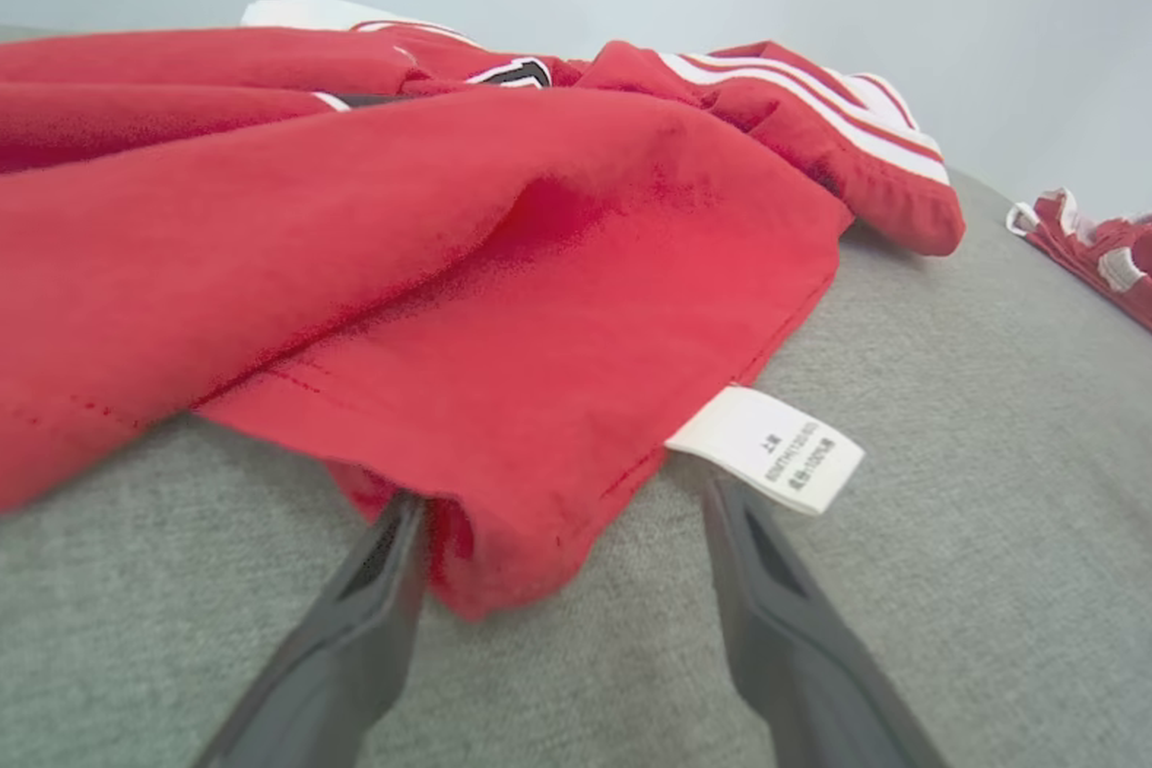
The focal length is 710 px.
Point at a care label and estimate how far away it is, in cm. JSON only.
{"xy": [765, 448], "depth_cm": 14.3}
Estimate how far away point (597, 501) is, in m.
0.126
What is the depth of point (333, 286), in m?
0.124
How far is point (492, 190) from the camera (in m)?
0.144
